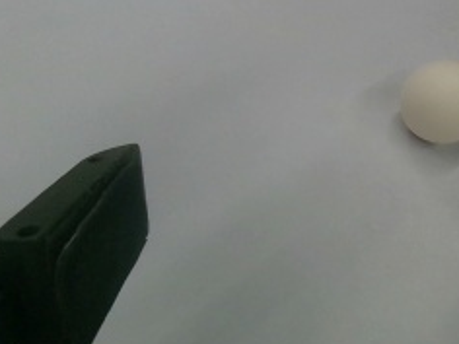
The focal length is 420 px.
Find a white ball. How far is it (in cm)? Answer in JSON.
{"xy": [446, 90], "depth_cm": 18.8}
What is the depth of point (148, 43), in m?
0.232
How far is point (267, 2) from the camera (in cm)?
26.7
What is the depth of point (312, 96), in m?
0.223
